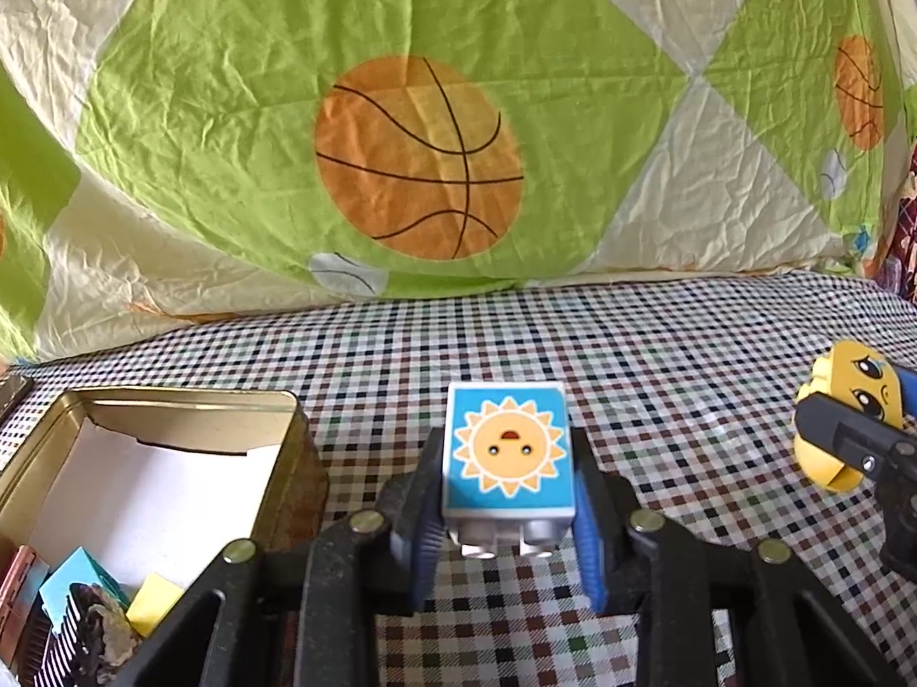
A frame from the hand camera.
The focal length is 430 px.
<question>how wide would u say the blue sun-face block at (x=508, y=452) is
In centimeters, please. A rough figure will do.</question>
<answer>3 cm</answer>
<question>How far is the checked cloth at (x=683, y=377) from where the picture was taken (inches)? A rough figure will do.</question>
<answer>It's 11 in away.</answer>
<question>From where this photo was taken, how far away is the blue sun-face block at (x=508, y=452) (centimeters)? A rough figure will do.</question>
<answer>Estimated at 10 cm.</answer>
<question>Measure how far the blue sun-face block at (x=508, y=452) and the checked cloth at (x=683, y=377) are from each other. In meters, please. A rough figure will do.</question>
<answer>Approximately 0.22 m.</answer>
